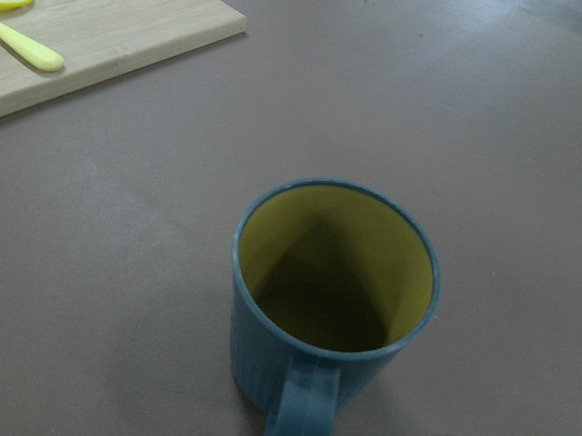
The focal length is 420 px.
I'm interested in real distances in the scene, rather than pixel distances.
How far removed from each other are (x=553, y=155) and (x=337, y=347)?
0.302 m

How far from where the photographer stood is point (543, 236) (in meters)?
0.325

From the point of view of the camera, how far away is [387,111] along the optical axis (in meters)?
0.400

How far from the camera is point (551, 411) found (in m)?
0.236

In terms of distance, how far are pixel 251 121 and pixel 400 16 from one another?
1.005 ft

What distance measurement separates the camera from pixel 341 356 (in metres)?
0.139

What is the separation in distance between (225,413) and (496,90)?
1.405ft

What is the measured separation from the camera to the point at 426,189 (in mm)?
338

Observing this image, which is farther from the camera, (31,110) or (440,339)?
(31,110)

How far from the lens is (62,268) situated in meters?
0.246

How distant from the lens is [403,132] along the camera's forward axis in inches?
15.08

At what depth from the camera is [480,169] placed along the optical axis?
366 millimetres

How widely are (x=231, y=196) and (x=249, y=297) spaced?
0.543 ft

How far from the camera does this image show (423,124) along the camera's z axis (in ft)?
1.296

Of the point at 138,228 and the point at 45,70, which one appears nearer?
the point at 138,228

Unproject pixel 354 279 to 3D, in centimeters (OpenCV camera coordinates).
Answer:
(3.3, 3.1, 22.1)

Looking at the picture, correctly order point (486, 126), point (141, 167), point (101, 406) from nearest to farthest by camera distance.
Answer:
1. point (101, 406)
2. point (141, 167)
3. point (486, 126)

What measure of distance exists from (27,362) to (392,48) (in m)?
0.455

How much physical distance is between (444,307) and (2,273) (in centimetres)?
26.4

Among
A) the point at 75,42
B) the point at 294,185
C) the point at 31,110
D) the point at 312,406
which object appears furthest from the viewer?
the point at 75,42

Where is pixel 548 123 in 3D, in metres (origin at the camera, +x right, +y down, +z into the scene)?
(0.263, -0.100, 0.432)

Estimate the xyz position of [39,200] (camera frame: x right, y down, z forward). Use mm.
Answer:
(-164, -13, 274)

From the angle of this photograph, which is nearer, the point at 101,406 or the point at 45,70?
the point at 101,406
